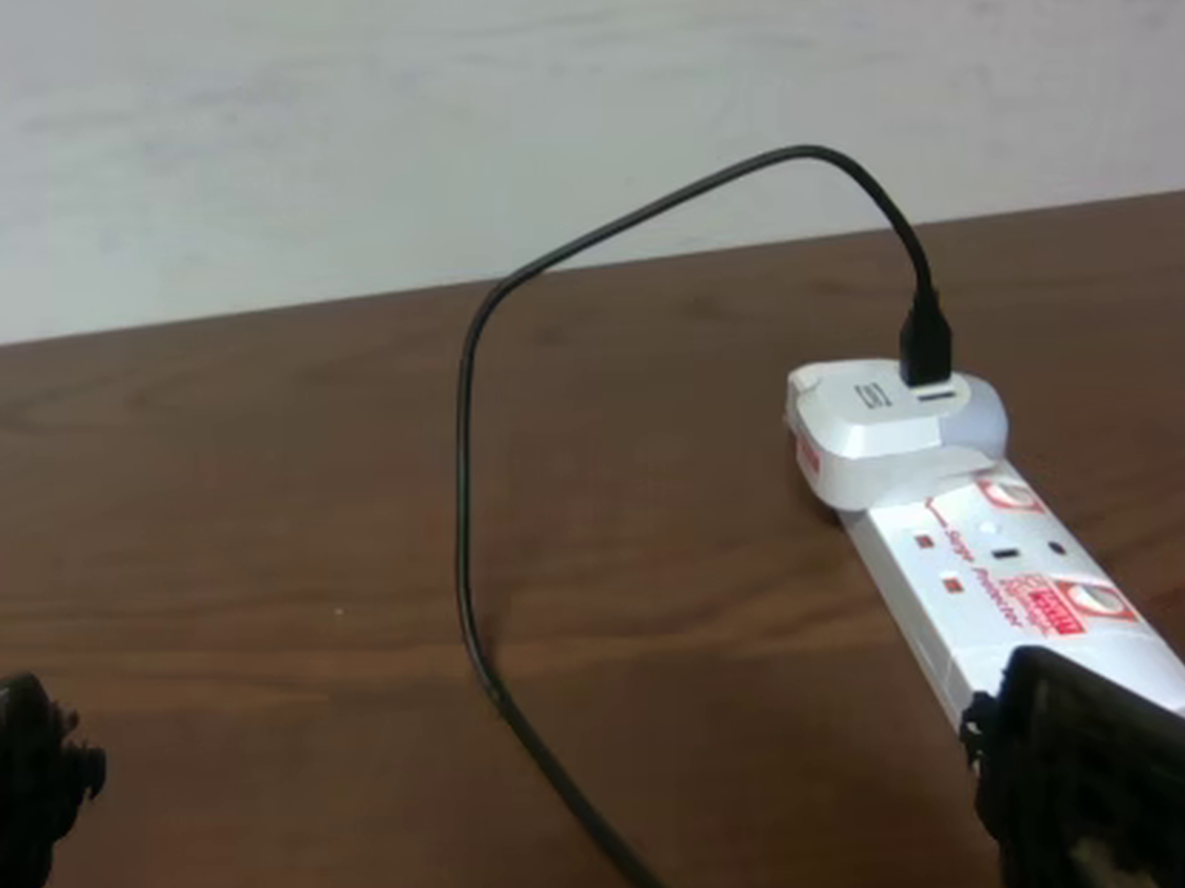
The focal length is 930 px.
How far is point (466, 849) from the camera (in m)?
0.266
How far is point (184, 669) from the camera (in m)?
0.346
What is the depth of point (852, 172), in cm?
57.4
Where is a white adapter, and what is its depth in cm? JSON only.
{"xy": [997, 586], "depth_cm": 28.8}
